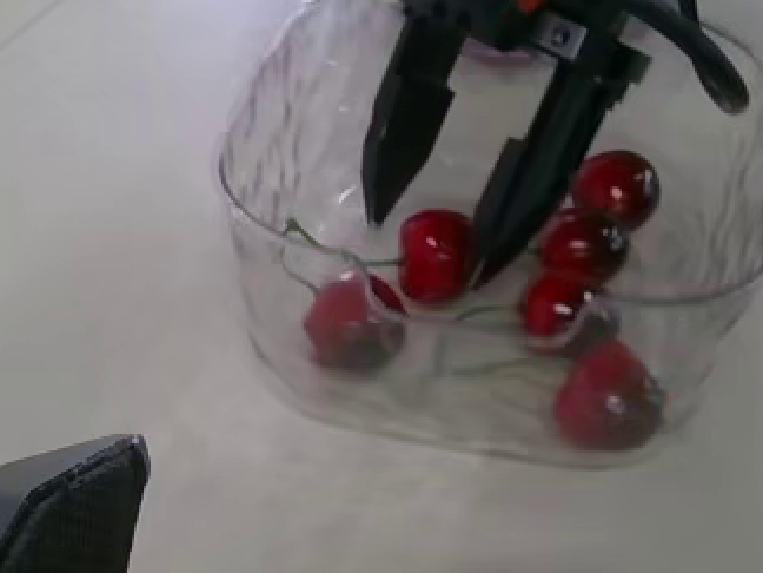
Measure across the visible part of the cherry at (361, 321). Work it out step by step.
True span ~ 3.1 cm
Edges: (304, 321), (401, 321)
Span in pixels = 401 - 304 = 97 px
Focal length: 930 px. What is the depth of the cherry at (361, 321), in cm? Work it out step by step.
Depth = focal length * true span / span in pixels = 930 * 3.1 / 97 = 29.7 cm
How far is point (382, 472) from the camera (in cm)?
27.5
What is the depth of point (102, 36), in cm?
43.6
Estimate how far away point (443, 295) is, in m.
0.31
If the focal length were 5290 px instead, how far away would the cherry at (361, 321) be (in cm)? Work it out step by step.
Depth = focal length * true span / span in pixels = 5290 * 3.1 / 97 = 169.1 cm
